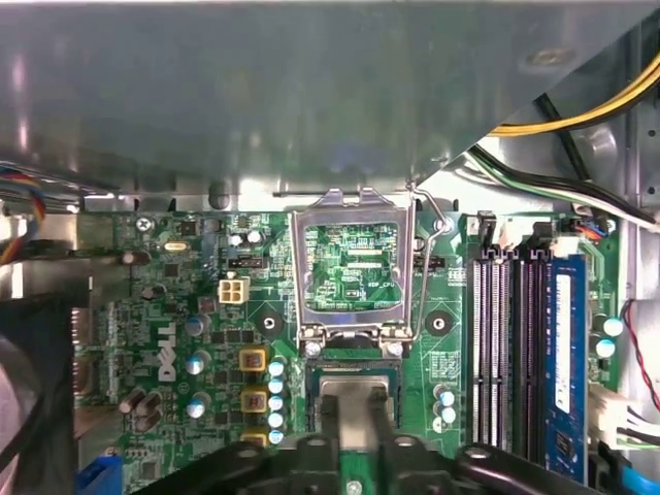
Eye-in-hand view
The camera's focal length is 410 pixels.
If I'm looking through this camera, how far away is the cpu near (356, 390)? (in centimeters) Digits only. 17.0
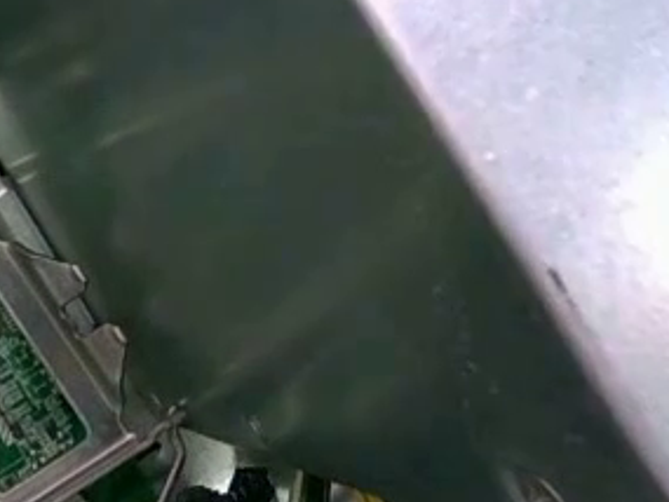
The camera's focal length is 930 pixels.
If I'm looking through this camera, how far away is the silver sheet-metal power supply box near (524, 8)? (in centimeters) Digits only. 5.2
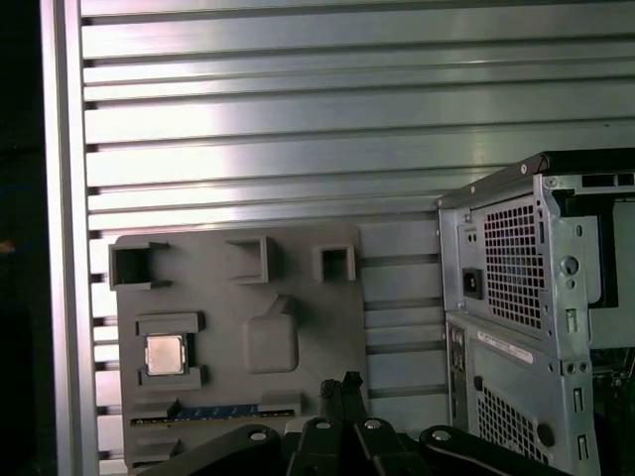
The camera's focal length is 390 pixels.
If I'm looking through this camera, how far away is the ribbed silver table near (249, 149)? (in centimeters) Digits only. 36.3
